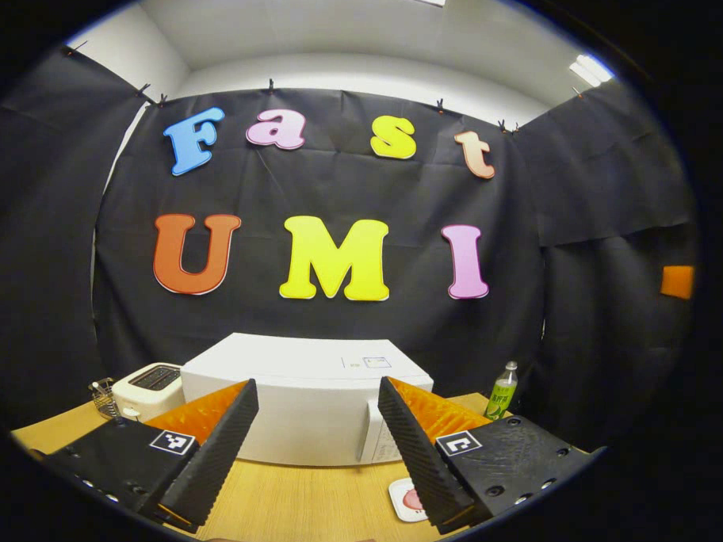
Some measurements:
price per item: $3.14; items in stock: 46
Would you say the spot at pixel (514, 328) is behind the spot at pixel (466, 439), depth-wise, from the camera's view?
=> Yes
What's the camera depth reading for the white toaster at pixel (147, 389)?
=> Measured from the camera, the white toaster at pixel (147, 389) is 28.7 centimetres away.
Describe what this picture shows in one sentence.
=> A wide-angle view past two gripper fingers shows a white box-shaped appliance, a small toaster-like appliance and a green bottle on a wooden table, with colorful letters spelling "Fast UMI" on a black curtain behind.
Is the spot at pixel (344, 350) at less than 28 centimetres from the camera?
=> No
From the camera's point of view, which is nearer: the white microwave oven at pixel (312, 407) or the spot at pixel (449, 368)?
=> Measured from the camera, the closer of the white microwave oven at pixel (312, 407) and the spot at pixel (449, 368) is the white microwave oven at pixel (312, 407).
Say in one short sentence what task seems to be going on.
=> The open gripper seems to be approaching a large white box-shaped appliance.
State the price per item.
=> $3.14
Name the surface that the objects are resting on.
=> a light wooden table
